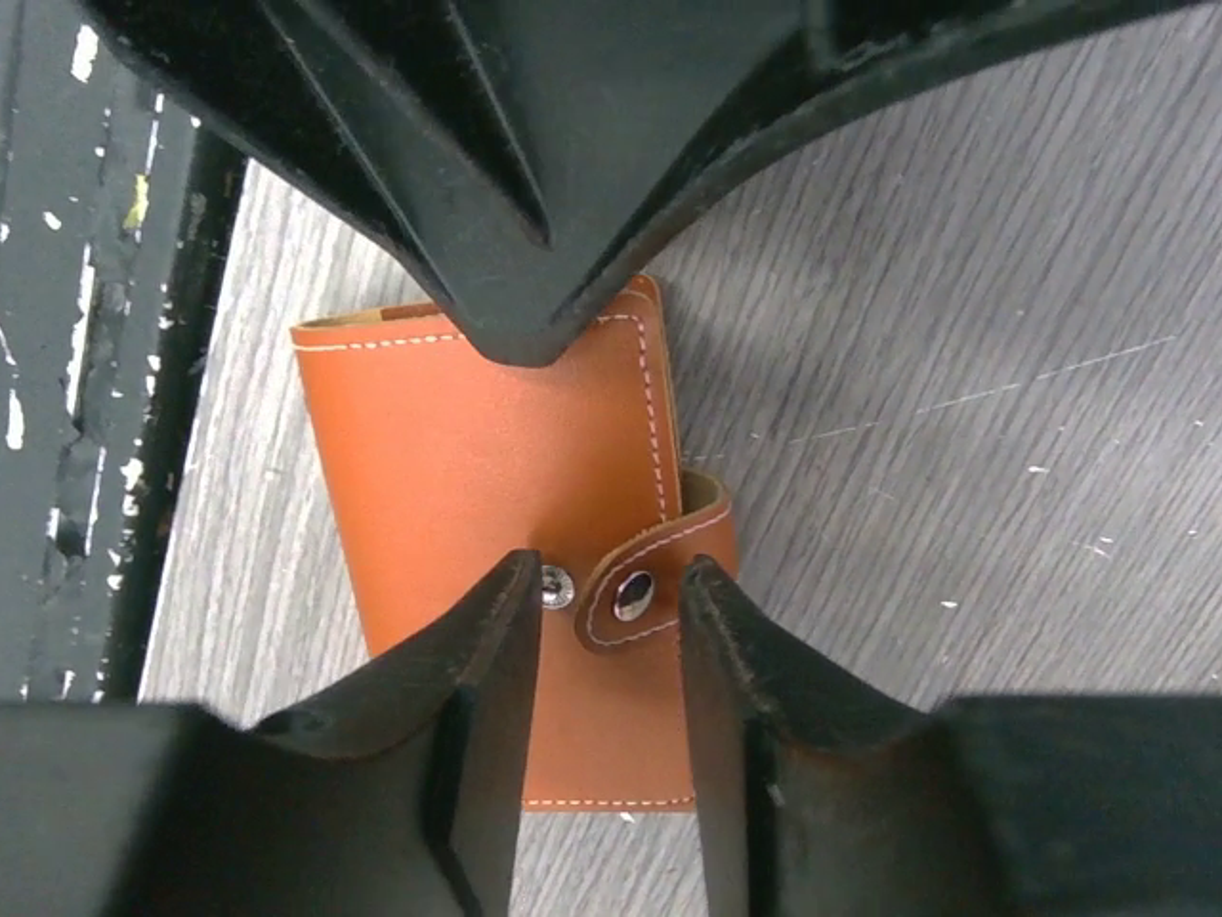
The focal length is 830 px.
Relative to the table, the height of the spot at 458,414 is three centimetres.
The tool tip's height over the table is three centimetres.
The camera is seventeen centimetres above the table.
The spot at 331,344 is three centimetres above the table.
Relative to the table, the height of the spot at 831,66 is ten centimetres.
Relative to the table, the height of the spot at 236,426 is zero centimetres.
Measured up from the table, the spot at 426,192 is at seven centimetres.
